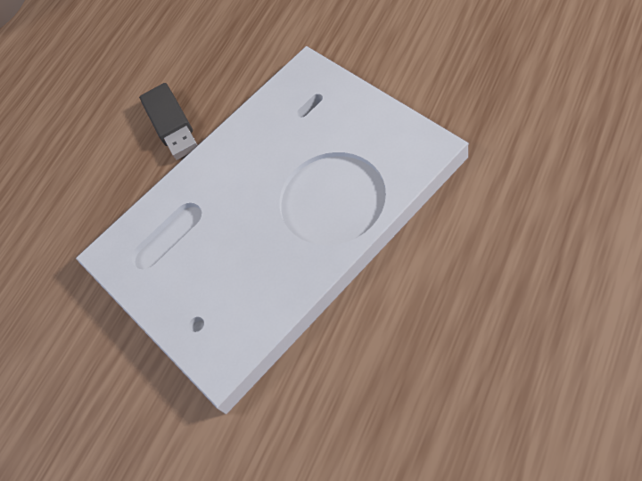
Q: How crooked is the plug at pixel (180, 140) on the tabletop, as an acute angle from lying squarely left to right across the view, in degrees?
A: 62 degrees
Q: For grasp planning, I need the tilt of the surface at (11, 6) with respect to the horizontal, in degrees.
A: 67 degrees
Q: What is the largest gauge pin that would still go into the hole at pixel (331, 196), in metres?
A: 0.044 meters
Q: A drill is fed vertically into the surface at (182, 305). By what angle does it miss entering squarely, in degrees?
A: 0 degrees
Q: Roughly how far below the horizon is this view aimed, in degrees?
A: 61 degrees
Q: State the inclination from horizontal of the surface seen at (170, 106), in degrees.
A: 1 degree
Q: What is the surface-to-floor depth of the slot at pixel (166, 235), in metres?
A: 0.004 meters
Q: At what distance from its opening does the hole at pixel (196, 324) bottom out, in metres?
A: 0.004 meters
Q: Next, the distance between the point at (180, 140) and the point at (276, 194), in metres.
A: 0.061 meters
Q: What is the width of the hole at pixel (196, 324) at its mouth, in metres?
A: 0.006 meters
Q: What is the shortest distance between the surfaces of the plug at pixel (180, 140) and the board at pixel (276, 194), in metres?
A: 0.006 meters
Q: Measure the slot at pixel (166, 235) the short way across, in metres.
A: 0.013 meters
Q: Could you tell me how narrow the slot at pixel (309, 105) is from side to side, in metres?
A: 0.005 meters
